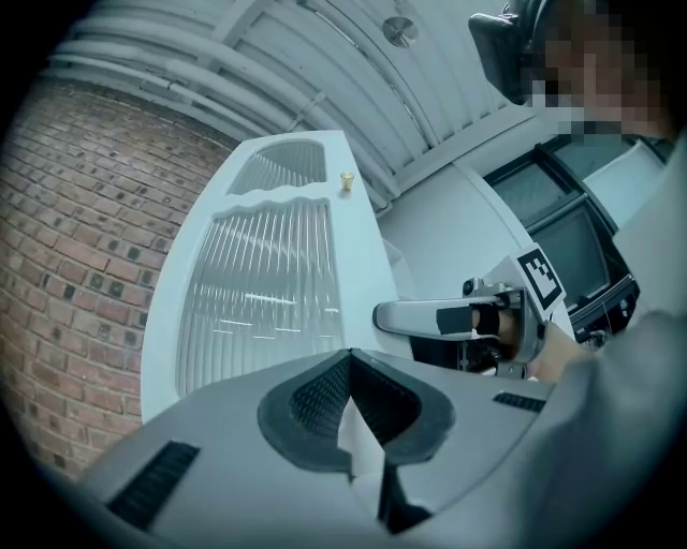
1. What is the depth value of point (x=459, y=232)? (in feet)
3.4 ft.
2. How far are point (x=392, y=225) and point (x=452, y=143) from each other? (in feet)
3.2 ft.
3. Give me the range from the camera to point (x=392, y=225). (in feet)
4.8 ft.
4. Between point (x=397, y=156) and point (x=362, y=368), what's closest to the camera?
Point (x=362, y=368).
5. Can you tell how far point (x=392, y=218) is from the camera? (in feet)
4.9 ft.
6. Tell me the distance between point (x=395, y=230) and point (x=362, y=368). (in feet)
4.9 ft.
